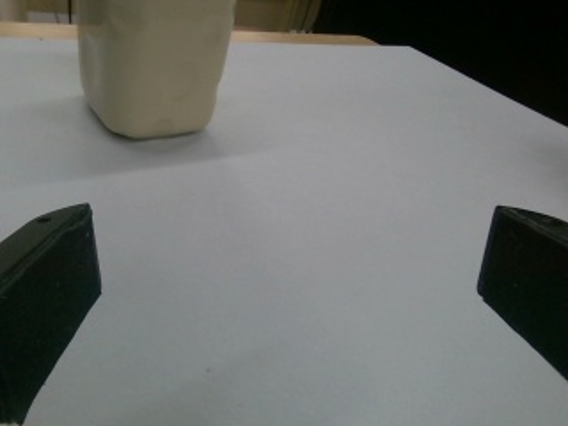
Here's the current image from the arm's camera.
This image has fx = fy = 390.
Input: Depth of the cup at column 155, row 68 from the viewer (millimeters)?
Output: 222 millimeters
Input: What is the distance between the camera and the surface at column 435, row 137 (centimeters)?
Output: 41.6 centimeters
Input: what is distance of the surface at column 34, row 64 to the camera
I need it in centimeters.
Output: 29.5 centimeters
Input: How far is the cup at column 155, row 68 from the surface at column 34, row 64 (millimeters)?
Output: 150 millimeters
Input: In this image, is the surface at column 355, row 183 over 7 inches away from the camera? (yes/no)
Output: yes
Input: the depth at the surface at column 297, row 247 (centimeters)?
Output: 22.5 centimeters
